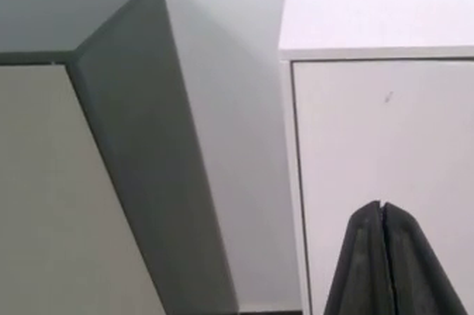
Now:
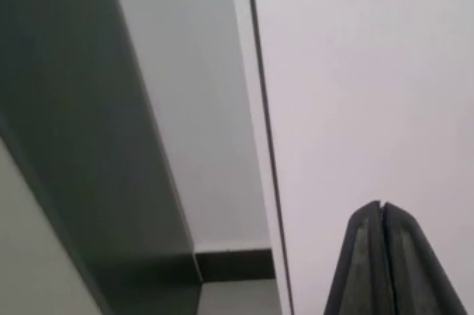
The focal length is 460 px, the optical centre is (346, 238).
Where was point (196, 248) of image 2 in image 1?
[240, 308]
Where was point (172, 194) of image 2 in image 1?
[228, 274]
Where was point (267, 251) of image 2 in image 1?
[295, 311]
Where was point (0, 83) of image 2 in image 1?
[158, 259]
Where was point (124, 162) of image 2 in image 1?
[204, 268]
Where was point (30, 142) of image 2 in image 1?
[167, 285]
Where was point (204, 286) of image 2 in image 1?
out of view
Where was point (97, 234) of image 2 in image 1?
out of view
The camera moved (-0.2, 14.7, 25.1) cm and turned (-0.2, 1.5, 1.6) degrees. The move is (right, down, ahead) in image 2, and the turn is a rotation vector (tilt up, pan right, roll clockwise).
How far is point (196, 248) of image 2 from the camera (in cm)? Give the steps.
Match in image 1: (240, 308)
Lens distortion: small
Without the rotation = (240, 308) rotated by (0.2, -1.5, -1.6) degrees = (229, 310)
Shift in y = 310 - 248 = 62 px
Pixels from centre = 310 - 238 = 72 px
Depth = (focal length * move down - pixels from centre * move ahead) / shift = (460 * 14.7 - 72 * 25.1) / 62 = (6762 - 1807.2) / 62 = 4954.8 / 62 = 79.9 cm
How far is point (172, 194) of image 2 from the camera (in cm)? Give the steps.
Match in image 1: (228, 274)
Lens distortion: small
Without the rotation = (228, 274) rotated by (0.2, -1.5, -1.6) degrees = (216, 276)
Shift in y = 276 - 194 = 82 px
Pixels from centre = 276 - 238 = 38 px
Depth = (focal length * move down - pixels from centre * move ahead) / shift = (460 * 14.7 - 38 * 25.1) / 82 = (6762 - 953.8) / 82 = 5808.2 / 82 = 70.8 cm
